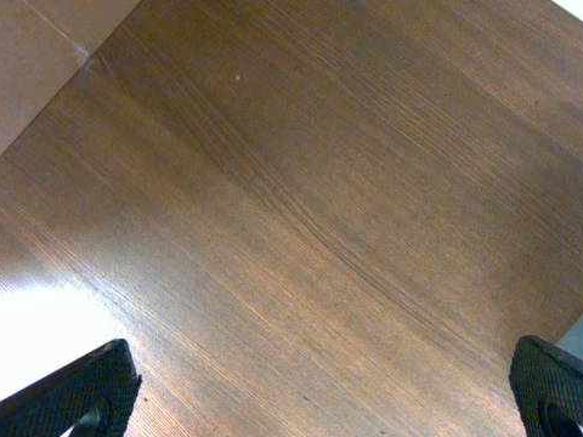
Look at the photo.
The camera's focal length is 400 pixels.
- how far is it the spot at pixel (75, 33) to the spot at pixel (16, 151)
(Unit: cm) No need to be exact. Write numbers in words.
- Sixteen centimetres.
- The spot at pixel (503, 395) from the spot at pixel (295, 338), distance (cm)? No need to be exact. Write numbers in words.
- Twenty-four centimetres.
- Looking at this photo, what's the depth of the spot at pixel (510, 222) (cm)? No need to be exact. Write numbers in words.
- Forty-three centimetres.
